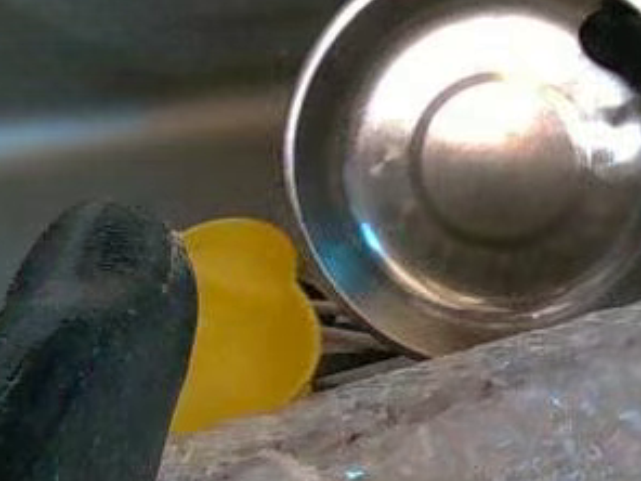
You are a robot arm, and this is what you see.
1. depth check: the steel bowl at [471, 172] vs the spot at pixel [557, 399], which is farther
The steel bowl at [471, 172] is the farther one.
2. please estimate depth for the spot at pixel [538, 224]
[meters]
The camera is 0.338 m from the spot at pixel [538, 224].
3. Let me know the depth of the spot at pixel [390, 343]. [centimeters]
Maybe 33.7 cm.
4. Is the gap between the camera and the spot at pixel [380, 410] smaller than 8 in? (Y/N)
Y.
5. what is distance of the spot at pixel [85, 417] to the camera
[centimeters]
7.3 cm, roughly.
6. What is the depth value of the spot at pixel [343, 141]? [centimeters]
34.0 cm, roughly.
